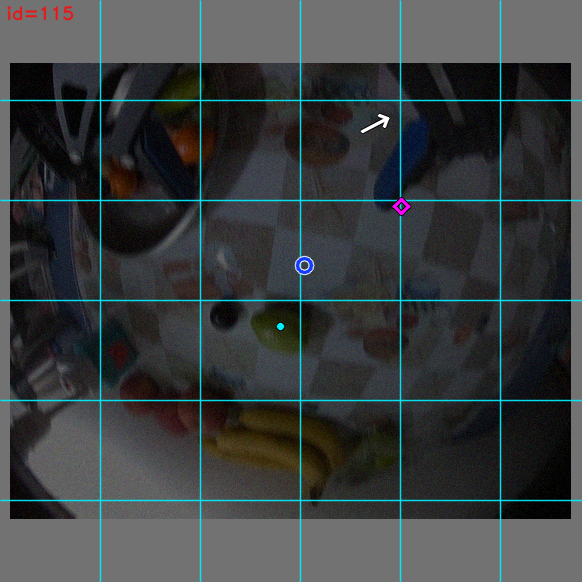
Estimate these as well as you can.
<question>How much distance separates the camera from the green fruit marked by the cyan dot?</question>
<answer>Approximately 178mm.</answer>
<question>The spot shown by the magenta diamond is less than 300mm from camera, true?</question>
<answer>yes</answer>
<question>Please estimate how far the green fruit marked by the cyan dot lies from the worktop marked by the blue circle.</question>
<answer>Approximately 57mm.</answer>
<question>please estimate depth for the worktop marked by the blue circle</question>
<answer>189mm, roughly.</answer>
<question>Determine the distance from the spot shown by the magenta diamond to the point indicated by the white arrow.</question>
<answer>Best guess: 79mm.</answer>
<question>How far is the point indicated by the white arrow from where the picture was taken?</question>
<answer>That's 135mm.</answer>
